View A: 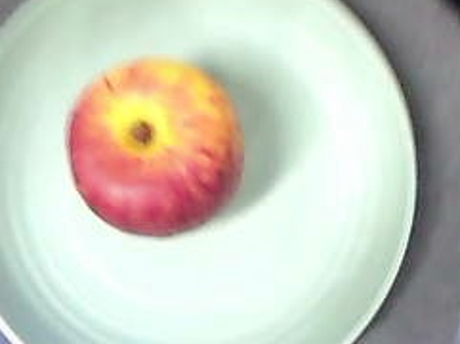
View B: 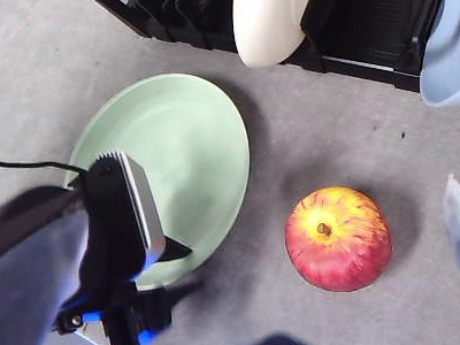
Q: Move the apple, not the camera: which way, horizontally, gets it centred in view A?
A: right
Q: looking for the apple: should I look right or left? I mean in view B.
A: right
